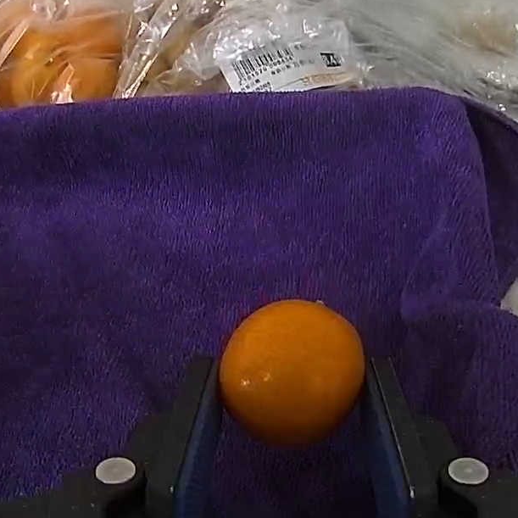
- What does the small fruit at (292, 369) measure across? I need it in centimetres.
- About 2.9 cm.
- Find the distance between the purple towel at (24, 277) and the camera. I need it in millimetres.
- About 171 mm.
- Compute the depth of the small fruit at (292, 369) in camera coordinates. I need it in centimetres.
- About 10.2 cm.
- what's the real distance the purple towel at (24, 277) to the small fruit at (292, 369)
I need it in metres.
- About 0.119 m.
